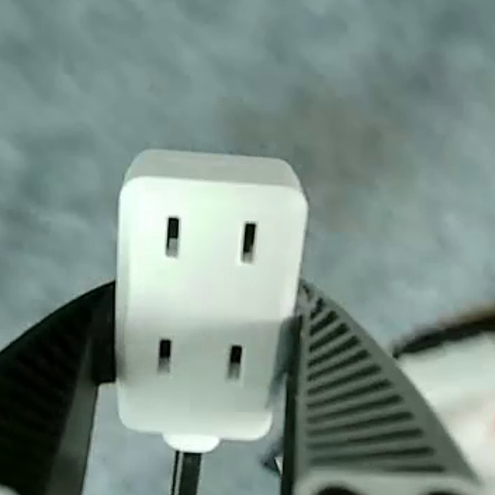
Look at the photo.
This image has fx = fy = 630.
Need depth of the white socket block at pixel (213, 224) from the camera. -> Depth: 10.3 cm.
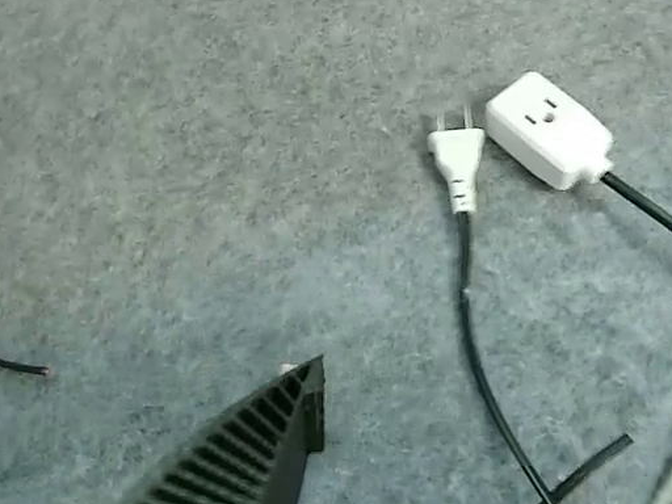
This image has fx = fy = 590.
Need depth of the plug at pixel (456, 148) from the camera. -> Depth: 26.2 cm.
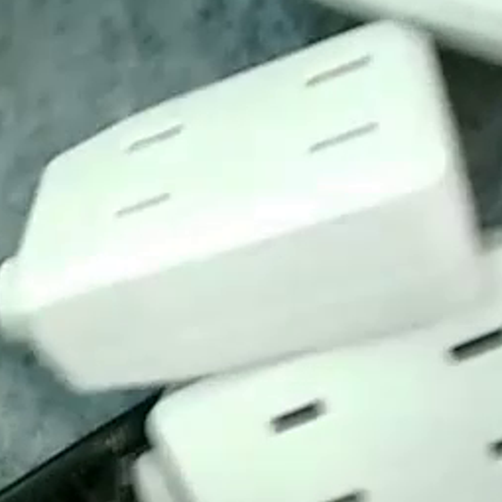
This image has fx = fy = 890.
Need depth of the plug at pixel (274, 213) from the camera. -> Depth: 8.7 cm.
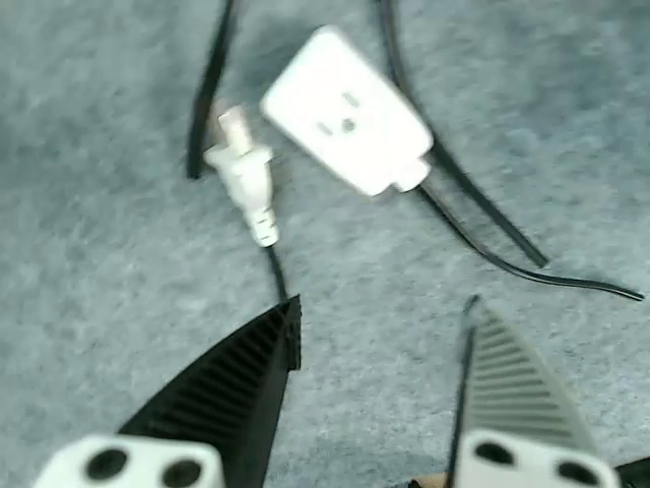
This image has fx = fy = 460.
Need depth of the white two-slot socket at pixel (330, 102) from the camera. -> Depth: 13.7 cm.
